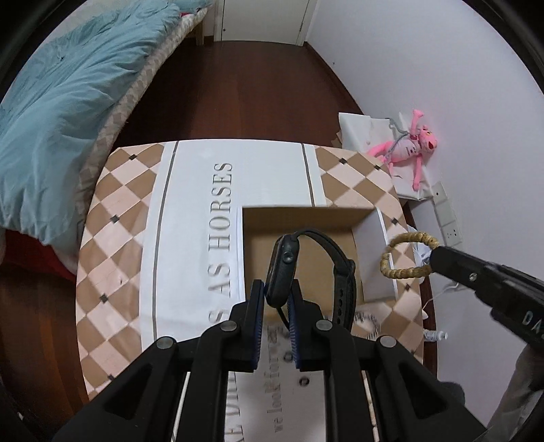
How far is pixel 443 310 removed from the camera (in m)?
0.629

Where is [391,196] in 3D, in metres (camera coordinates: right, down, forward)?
(0.230, -0.069, 0.360)

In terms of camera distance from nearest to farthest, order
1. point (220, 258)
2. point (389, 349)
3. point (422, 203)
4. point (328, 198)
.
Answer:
point (389, 349)
point (220, 258)
point (328, 198)
point (422, 203)

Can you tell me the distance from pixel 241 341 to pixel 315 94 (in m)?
1.516

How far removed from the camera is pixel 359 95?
1.059 m

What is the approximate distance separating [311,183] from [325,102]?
1171mm

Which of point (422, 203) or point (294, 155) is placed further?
point (422, 203)

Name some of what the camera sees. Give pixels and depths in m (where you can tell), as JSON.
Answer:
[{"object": "silver chain bracelet", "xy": [367, 323]}, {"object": "black smartwatch", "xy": [284, 269], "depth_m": 0.104}, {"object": "blue duvet", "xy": [61, 112]}, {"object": "open cardboard box", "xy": [371, 258], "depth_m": 0.264}]

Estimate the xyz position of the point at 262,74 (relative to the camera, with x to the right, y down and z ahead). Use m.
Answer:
(-0.079, -1.117, 1.184)

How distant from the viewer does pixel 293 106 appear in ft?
3.551

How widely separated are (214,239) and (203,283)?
60mm

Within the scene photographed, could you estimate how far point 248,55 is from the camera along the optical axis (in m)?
1.303

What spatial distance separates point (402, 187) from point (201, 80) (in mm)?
1354

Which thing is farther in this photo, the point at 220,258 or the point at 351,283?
the point at 220,258

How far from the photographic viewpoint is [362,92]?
102.7 centimetres

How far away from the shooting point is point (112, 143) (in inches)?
14.19

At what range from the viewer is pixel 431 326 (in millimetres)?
673

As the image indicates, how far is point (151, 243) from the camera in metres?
0.255
